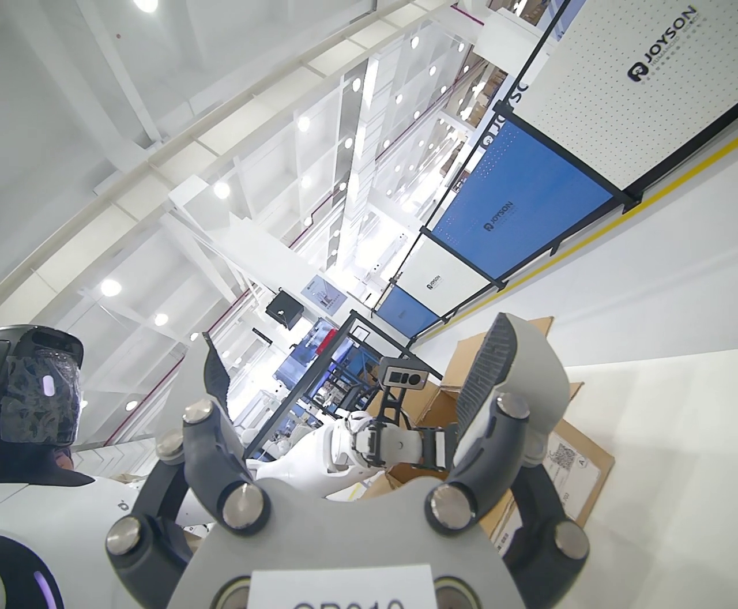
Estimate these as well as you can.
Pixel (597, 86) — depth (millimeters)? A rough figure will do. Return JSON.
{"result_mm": 1406}
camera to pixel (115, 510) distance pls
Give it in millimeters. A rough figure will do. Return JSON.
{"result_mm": 419}
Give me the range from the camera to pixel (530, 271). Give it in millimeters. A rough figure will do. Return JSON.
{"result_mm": 2704}
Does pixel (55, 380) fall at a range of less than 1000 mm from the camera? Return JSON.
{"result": true}
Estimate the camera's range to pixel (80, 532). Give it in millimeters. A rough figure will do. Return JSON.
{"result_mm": 357}
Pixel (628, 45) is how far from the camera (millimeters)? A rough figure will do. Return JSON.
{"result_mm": 1184}
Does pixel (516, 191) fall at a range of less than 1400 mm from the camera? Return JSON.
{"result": false}
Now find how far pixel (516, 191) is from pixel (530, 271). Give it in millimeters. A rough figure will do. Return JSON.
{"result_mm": 860}
